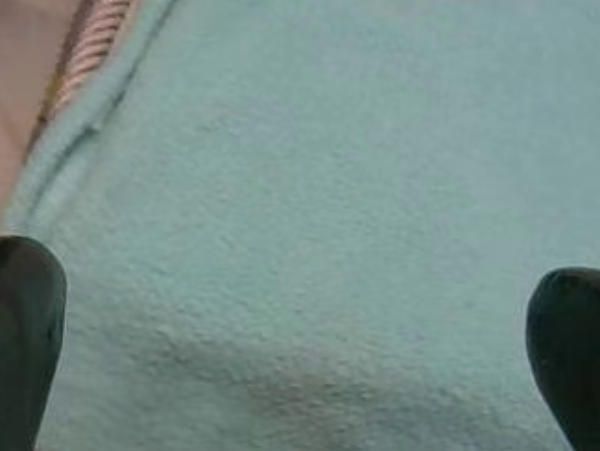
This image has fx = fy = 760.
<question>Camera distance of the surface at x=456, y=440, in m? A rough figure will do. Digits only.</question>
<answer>0.17</answer>
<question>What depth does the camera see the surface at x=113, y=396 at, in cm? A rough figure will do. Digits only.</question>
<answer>16</answer>
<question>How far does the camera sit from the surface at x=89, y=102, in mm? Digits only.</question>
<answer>195</answer>
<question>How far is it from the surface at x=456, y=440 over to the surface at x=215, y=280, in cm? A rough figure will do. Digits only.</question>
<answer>7</answer>
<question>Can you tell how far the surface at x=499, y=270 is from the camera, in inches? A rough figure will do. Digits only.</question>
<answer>8</answer>
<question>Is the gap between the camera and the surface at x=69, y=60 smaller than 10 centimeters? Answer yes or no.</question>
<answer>no</answer>
